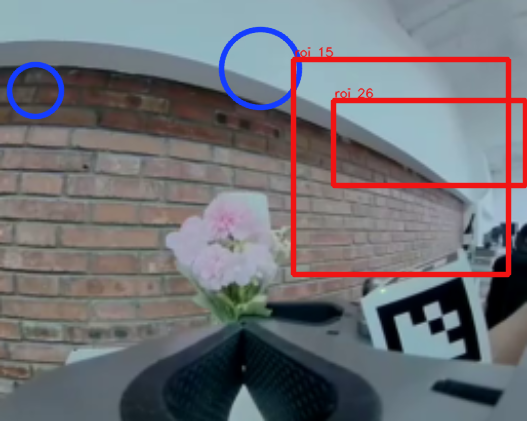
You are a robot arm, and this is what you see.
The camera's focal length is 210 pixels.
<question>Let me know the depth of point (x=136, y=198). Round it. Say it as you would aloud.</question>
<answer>forty-six centimetres</answer>
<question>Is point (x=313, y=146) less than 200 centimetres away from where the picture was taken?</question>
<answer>yes</answer>
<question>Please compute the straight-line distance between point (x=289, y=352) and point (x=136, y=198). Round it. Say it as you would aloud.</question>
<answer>fifty centimetres</answer>
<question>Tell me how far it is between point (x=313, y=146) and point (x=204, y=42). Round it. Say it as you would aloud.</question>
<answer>fifty centimetres</answer>
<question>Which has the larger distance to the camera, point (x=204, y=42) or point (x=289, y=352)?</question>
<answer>point (x=204, y=42)</answer>
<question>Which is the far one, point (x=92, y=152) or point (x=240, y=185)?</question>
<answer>point (x=240, y=185)</answer>
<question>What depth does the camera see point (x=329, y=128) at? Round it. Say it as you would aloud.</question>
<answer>eighty-three centimetres</answer>
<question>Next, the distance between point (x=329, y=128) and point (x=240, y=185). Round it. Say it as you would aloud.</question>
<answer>forty-eight centimetres</answer>
